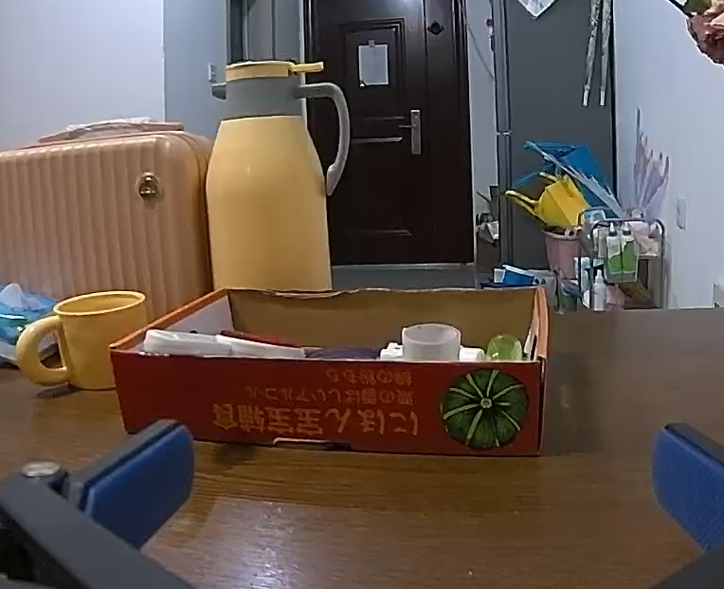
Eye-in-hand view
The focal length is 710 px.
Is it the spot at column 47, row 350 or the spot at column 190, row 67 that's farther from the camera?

the spot at column 190, row 67

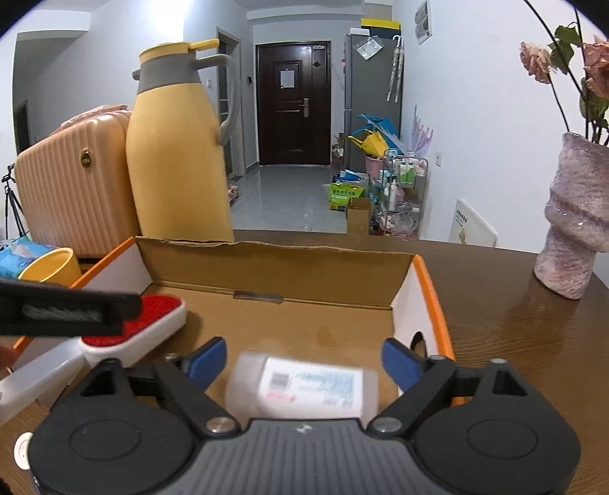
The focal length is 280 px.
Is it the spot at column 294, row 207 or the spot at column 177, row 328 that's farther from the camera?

the spot at column 294, row 207

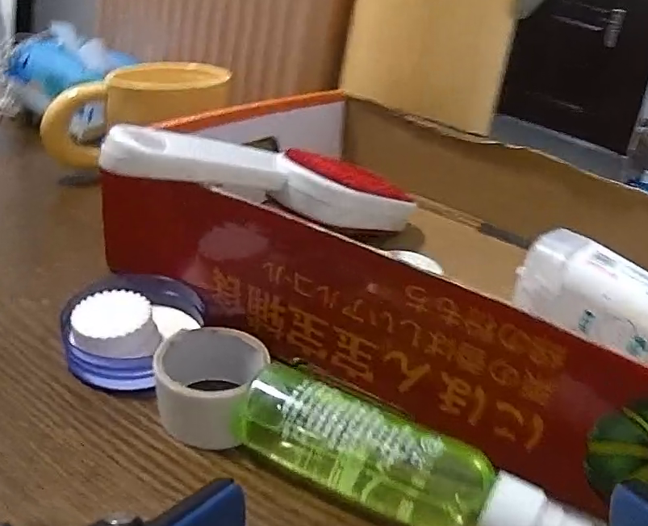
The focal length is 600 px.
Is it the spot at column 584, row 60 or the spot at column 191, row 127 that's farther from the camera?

the spot at column 584, row 60

